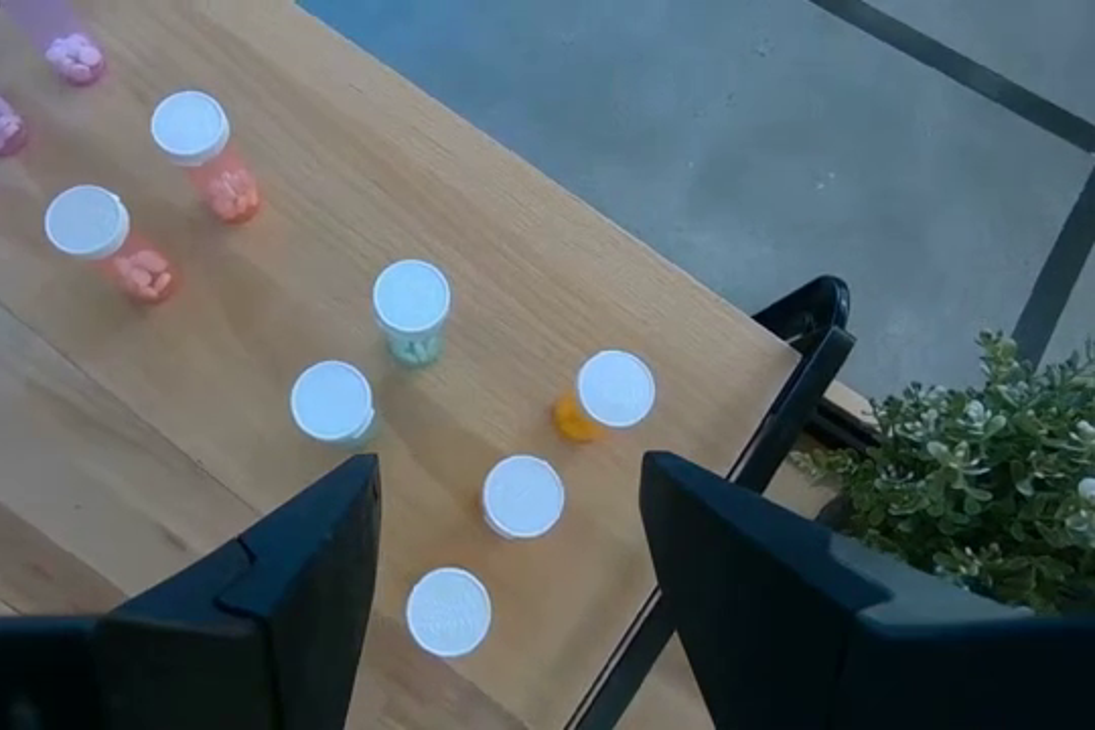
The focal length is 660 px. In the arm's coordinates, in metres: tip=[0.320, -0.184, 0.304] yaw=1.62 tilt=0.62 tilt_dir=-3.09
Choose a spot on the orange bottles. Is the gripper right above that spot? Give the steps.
Orange bottles: at (522, 497)
Spot straight below the gripper: (491, 508)
Error right in the picture ≈ 0.010 m
Error up in the picture ≈ 0.004 m
Picture right, in the arm's axes = (cos(yaw), sin(yaw)) = (cos(1.62), sin(1.62)) = (-0.049, 0.999)
Picture up, in the arm's axes = (-sin(yaw), cos(yaw)) = (-0.999, -0.049)
Move = error right · picture right + error up · picture up = 0.010 · (-0.049, 0.999) + 0.004 · (-0.999, -0.049) = (-0.004, 0.010) m
Goal = tip + move = (0.320, -0.184) + (-0.004, 0.010) = (0.316, -0.174) m
Length of the move = √((-0.004)² + 0.010²) = 0.011 m
Lined up (within 0.02 m)? 0.011 < 0.02, so yes
